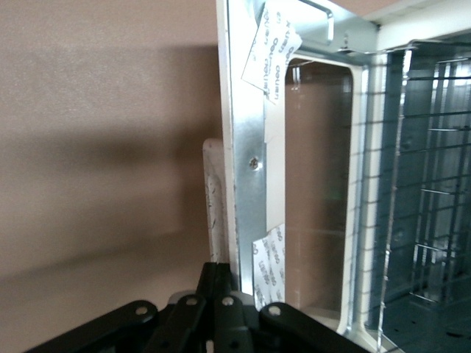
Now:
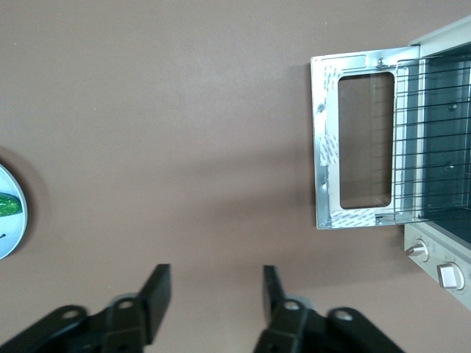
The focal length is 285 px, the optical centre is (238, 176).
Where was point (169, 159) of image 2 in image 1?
out of view
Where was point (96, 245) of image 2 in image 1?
out of view
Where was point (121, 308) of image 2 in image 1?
on the gripper
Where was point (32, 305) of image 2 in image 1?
out of view
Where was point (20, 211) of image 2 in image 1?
out of view
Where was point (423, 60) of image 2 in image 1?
[383, 57]
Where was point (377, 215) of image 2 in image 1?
hidden
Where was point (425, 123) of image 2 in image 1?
[380, 174]
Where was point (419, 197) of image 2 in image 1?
[366, 298]
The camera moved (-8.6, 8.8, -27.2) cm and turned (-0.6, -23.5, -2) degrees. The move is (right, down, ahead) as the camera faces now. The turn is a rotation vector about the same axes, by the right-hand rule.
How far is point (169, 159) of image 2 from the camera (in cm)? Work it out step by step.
In image 1: out of view, so can't triangulate
Estimated depth ~ 51.4 cm
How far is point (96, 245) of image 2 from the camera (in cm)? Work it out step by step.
In image 1: out of view, so can't triangulate
Estimated depth ~ 55.1 cm
